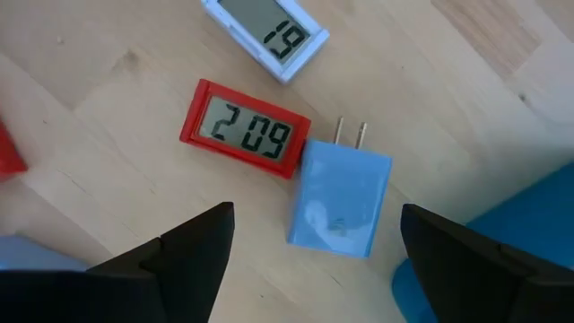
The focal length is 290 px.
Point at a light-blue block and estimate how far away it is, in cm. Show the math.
Pixel: (345, 173)
Endpoints: (328, 251), (349, 147)
Apparent size = √((349 − 328)² + (251 − 147)²) = 106 px
Actual size ≈ 5.2 cm
Depth = focal length × actual size ÷ apparent size = 290 × 5.2 ÷ 106 = 14.2 cm
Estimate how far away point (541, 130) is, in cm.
18.2
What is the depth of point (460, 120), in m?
0.178
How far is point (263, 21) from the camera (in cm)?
15.3
